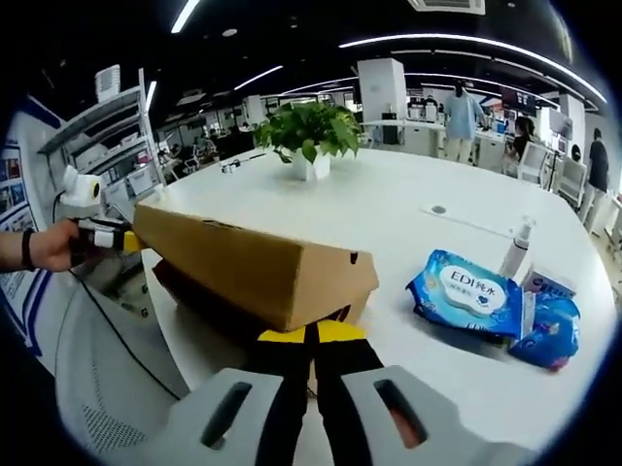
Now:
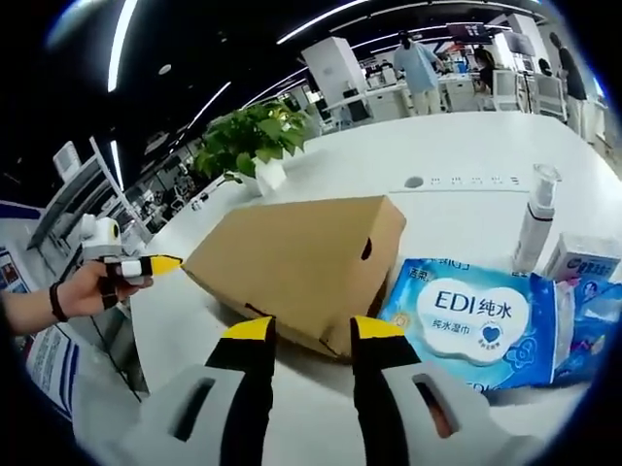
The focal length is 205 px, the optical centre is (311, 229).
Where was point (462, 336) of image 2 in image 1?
[466, 296]
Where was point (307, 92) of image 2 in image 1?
[348, 101]
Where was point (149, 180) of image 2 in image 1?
[170, 131]
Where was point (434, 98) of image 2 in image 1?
[467, 148]
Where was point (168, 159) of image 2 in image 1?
[195, 118]
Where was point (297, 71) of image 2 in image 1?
[347, 78]
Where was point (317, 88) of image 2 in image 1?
[359, 101]
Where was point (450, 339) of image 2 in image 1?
[460, 295]
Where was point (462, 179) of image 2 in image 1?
[474, 218]
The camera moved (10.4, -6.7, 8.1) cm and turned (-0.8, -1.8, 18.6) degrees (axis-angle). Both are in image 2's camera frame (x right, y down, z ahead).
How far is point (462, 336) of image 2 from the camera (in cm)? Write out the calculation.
Match in image 1: (466, 296)
Lens distortion: too large to triangulate
Depth: about 10.9 cm
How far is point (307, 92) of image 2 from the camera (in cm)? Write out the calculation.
Match in image 1: (348, 101)
Lens distortion: too large to triangulate
Depth: about 476.4 cm
